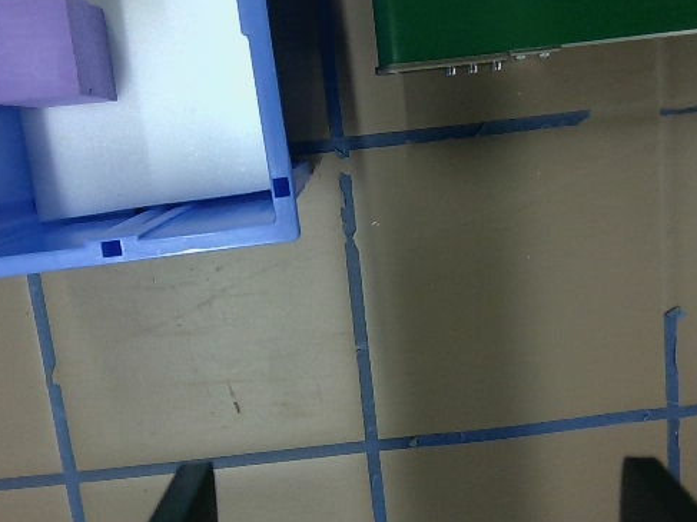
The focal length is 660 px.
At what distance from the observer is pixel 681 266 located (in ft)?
1.613

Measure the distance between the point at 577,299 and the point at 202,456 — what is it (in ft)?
1.036

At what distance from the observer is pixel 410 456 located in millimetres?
527

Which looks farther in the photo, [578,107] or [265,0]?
[578,107]

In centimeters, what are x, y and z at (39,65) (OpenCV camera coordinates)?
(-18.2, -11.6, 39.1)

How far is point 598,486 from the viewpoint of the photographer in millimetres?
529

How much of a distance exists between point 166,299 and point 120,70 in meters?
0.169

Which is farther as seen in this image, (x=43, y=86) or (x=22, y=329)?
(x=22, y=329)

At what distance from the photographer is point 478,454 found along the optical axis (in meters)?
0.525

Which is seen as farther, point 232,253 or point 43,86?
point 232,253

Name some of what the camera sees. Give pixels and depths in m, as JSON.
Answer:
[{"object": "purple block", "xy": [40, 46], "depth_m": 0.389}]

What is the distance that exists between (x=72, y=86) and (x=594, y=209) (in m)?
0.363

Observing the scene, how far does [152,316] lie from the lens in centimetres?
50.8

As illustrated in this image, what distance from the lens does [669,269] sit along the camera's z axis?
49.2 centimetres

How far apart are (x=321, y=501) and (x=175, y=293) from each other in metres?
0.202

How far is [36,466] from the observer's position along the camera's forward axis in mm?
535

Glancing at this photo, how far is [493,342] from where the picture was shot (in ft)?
1.662

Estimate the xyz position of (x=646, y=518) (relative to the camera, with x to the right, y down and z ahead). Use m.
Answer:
(0.057, 0.050, 0.128)
